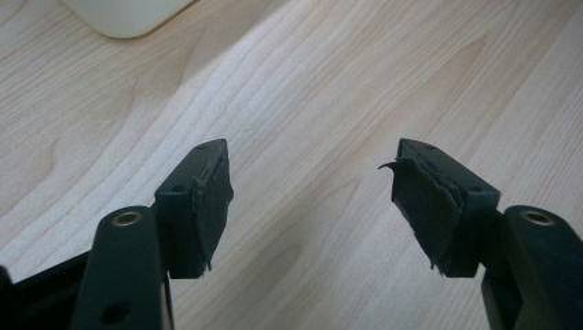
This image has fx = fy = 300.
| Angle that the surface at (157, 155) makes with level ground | 0° |
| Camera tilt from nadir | 19° |
